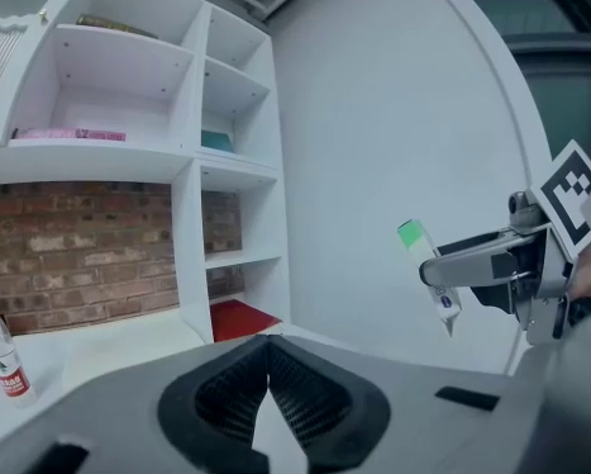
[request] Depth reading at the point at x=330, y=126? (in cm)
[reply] 84.9
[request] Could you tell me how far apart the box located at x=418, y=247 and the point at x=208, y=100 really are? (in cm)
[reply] 79.5
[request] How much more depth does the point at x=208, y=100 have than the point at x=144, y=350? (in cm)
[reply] 26.8
